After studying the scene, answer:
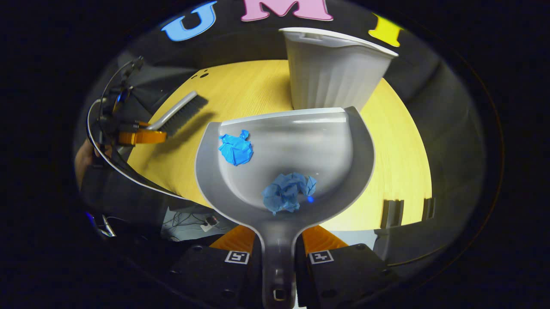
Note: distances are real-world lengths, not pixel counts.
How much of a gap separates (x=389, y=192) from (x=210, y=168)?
26.1 centimetres

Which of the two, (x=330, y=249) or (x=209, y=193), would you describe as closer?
(x=330, y=249)

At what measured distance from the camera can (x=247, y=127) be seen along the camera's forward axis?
0.177 meters

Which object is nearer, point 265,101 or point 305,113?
point 305,113

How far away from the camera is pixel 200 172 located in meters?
0.138

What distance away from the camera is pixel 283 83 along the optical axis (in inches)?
11.29

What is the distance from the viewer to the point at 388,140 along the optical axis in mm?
189

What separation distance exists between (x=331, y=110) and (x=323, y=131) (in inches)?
1.31

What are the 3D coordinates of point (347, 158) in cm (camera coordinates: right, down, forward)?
(8.4, 0.0, 14.7)

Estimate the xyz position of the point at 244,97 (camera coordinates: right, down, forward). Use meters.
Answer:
(-0.070, -0.151, 0.273)

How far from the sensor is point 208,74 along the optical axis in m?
0.380

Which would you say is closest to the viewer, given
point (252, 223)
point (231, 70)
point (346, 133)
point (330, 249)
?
point (330, 249)

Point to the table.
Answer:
(404, 159)

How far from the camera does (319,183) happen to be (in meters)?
0.147

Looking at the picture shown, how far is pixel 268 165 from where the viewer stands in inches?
6.46

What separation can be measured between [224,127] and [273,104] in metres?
0.122

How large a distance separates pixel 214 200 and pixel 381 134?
11.14 inches

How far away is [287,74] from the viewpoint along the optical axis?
30.7 cm
